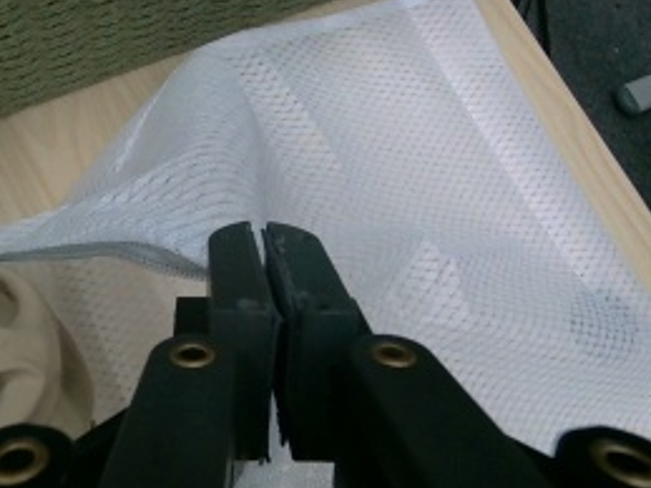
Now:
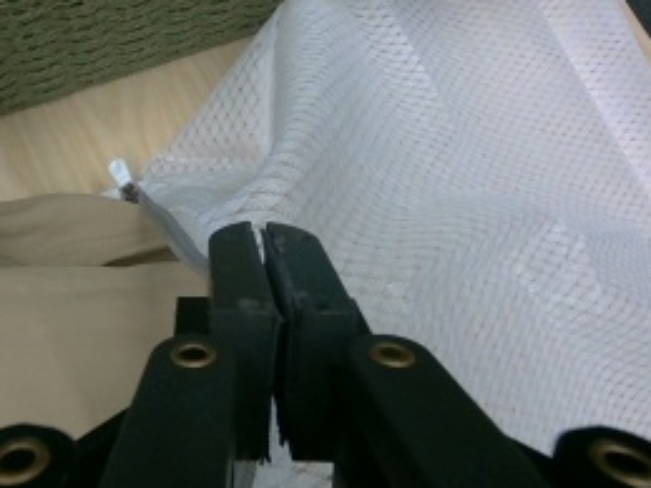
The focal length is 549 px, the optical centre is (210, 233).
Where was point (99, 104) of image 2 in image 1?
[36, 123]
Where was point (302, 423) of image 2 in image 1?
on the gripper
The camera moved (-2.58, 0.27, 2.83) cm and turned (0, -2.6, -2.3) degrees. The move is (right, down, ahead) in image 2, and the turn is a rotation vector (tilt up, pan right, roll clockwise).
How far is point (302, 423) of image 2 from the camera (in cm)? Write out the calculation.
In image 1: it moves with the camera, so can't triangulate
Depth by eye ≈ 8.1 cm
